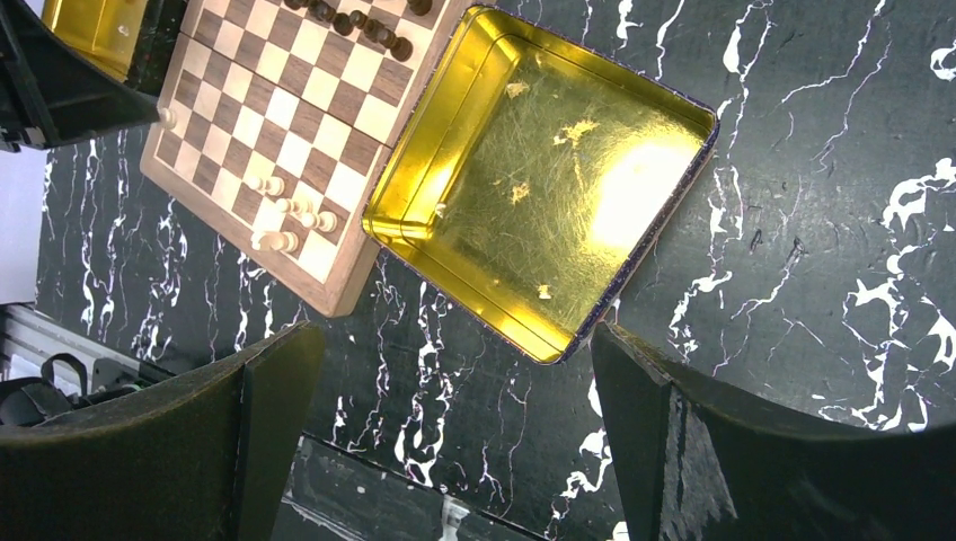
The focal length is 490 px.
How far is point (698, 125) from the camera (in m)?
0.288
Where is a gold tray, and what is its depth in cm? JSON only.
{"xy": [552, 152], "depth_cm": 33.3}
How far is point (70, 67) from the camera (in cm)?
29.5
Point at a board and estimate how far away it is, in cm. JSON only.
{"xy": [290, 96], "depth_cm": 40.2}
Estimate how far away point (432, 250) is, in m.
0.374
